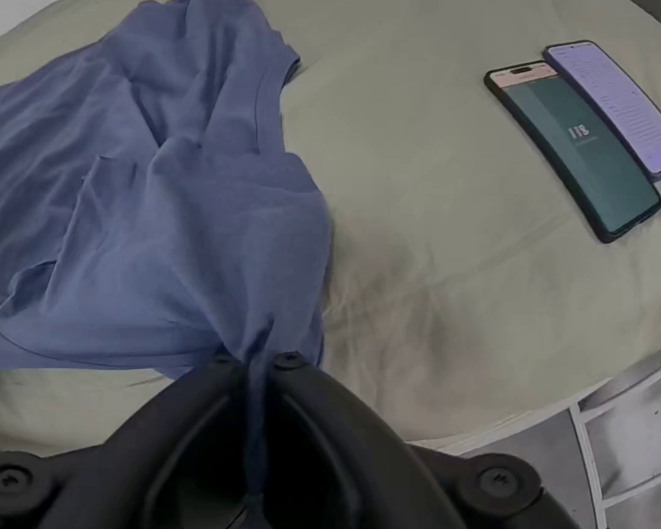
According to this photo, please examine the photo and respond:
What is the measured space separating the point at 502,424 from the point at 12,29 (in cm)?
138.1

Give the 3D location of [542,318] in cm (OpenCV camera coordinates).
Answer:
(11.8, 3.5, 17.4)

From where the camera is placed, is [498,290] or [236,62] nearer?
[498,290]

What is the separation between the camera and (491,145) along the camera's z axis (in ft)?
0.722

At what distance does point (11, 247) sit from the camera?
0.189 meters

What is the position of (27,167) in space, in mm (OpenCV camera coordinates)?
(-263, -75, 214)

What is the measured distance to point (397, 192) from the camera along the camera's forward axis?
8.23 inches

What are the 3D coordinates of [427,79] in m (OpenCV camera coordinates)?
(0.084, -0.142, 0.247)

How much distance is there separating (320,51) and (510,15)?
221 mm

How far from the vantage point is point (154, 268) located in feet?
0.488

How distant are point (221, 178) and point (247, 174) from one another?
17 mm

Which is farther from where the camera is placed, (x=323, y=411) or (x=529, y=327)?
(x=529, y=327)

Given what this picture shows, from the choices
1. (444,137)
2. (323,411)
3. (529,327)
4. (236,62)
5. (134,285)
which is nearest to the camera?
(323,411)

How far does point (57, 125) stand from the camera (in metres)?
0.236

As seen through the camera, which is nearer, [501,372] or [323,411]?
[323,411]

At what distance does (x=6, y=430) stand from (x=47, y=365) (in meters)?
0.076

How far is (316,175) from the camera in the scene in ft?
0.708

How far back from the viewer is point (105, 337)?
158mm

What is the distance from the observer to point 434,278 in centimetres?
18.7

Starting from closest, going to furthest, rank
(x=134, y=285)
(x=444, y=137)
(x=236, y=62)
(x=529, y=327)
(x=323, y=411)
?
(x=323, y=411) < (x=134, y=285) < (x=529, y=327) < (x=444, y=137) < (x=236, y=62)

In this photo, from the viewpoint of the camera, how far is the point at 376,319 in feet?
0.592

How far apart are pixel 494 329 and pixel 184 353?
0.517 feet

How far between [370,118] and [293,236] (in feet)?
0.398
